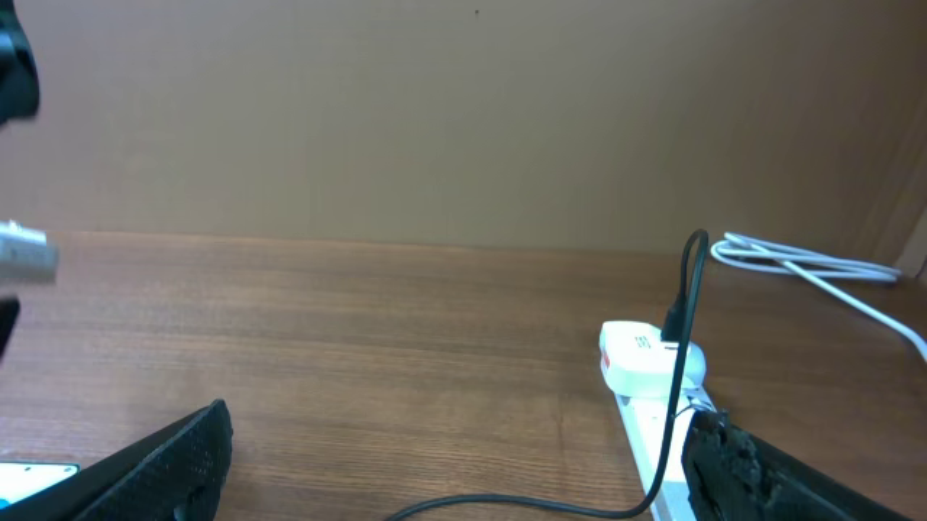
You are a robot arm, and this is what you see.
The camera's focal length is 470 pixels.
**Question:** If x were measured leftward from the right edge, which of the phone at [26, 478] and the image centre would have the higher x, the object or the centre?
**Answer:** The object.

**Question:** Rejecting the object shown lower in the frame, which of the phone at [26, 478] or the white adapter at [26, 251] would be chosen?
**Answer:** The white adapter.

